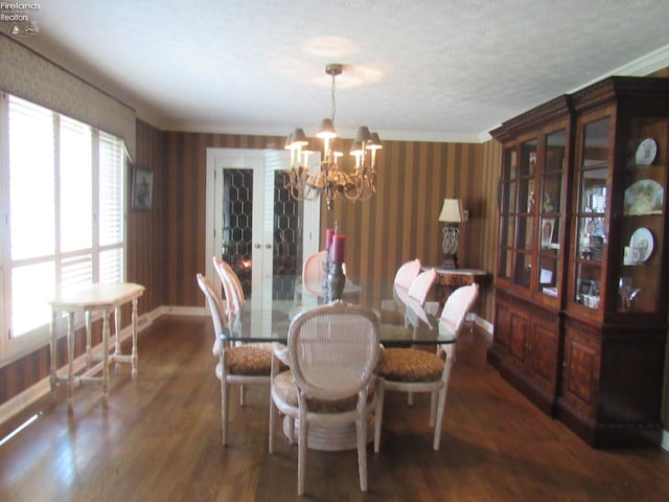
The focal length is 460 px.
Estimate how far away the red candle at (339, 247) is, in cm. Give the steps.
Endpoints: (339, 233), (337, 263)
True span ~ 18.8 cm
Span in the image = sqrt((339 - 337)**2 + (263 - 233)**2) = 30 px
Distance from the camera = focal length * true span / span in the image = 460 * 18.8 / 30 = 288.3 cm
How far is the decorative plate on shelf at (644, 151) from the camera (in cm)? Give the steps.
Endpoints: (646, 138), (646, 166)
True span ~ 16.7 cm
Span in the image = 166 - 138 = 28 px
Distance from the camera = focal length * true span / span in the image = 460 * 16.7 / 28 = 274.4 cm
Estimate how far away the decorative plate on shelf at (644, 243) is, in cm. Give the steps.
Endpoints: (641, 227), (641, 263)
True span ~ 21.9 cm
Span in the image = 263 - 227 = 36 px
Distance from the camera = focal length * true span / span in the image = 460 * 21.9 / 36 = 279.8 cm
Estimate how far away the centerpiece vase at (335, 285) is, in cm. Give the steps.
Endpoints: (334, 262), (332, 302)
True span ~ 25.7 cm
Span in the image = sqrt((334 - 332)**2 + (302 - 262)**2) = 40 px
Distance from the camera = focal length * true span / span in the image = 460 * 25.7 / 40 = 295.6 cm
